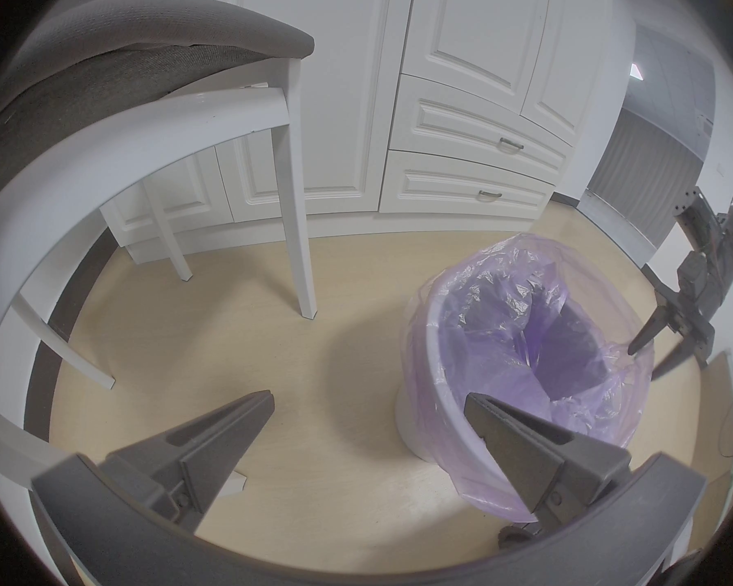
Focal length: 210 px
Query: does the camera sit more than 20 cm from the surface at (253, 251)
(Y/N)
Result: Y
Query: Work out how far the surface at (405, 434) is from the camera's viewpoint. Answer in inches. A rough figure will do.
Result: 12 in
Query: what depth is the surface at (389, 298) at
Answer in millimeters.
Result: 494 mm
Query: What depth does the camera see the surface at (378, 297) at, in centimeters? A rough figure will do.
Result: 49 cm
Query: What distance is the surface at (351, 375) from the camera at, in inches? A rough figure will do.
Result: 14 in
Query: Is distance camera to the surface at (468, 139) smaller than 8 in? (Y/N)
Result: N
